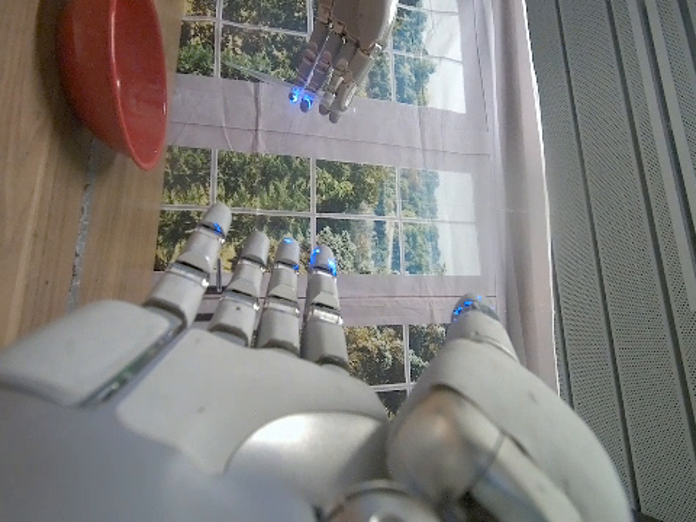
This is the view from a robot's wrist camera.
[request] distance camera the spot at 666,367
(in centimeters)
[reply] 112.8 centimeters or so.
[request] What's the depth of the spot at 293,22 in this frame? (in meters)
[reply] Estimated at 0.743 meters.
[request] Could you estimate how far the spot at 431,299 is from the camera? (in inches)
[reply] Roughly 28.1 inches.
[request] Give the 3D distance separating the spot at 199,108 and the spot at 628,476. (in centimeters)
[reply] ~170.9 centimeters
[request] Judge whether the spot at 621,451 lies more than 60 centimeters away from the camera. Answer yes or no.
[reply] yes
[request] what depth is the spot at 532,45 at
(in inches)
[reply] Close to 67.1 inches.
